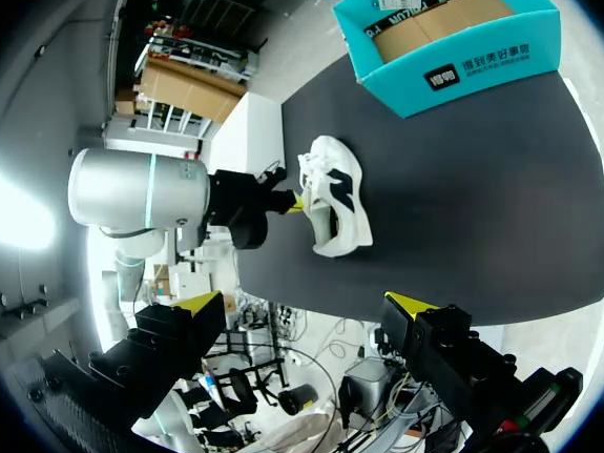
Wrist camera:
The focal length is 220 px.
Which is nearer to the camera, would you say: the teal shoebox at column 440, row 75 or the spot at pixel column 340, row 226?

The teal shoebox at column 440, row 75 is in front.

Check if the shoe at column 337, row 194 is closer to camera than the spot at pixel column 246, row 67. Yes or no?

yes

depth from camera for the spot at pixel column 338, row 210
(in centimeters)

It's about 42.0 cm away.

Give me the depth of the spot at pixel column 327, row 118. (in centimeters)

About 55.8 cm from the camera.

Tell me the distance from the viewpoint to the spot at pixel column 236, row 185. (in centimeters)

Around 30.3 cm.

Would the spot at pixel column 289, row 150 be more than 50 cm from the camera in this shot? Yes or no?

yes

